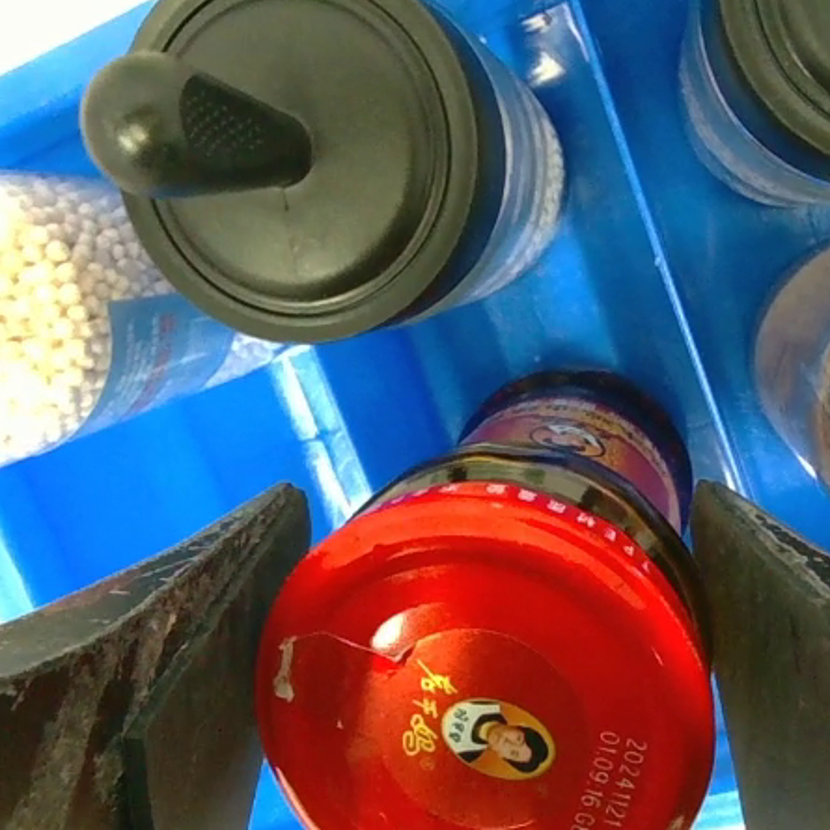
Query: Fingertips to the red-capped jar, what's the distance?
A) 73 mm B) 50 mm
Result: B)
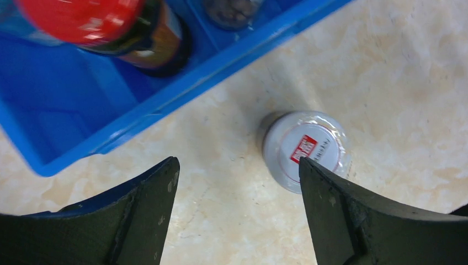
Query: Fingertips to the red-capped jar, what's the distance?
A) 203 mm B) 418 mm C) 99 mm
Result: C)
